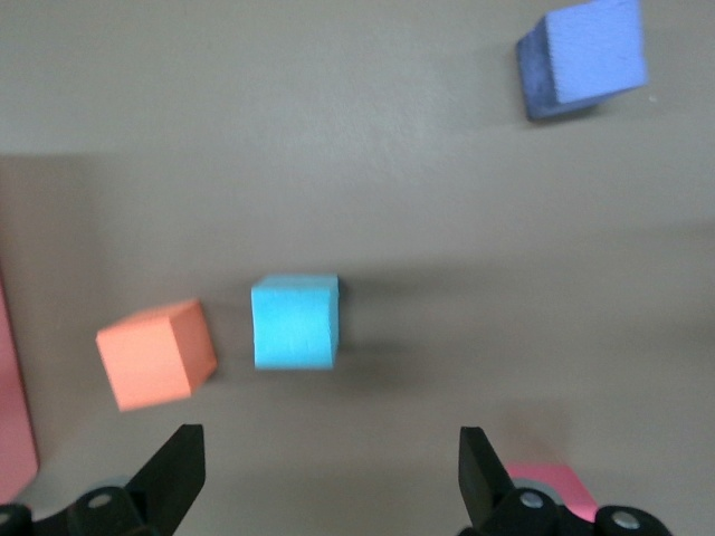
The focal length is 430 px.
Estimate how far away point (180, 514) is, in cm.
12.9
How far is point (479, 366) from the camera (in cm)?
38.6
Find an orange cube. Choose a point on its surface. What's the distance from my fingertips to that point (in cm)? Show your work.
Where the fingertips would meet: pixel (333, 436), depth ≈ 16.4 cm
Orange cube: pixel (156, 353), depth ≈ 32.5 cm
Forward = object depth - fingertip depth = 32.5 - 16.4 = 16.1 cm
Right of the fingertips ≈ -14.4 cm
Down from the fingertips ≈ -0.1 cm
Distance = sqrt(forward^2 + right^2 + down^2) = sqrt(16.1^2 + (-14.4)^2 + (-0.1)^2) = 21.6 cm
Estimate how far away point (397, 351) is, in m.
0.385
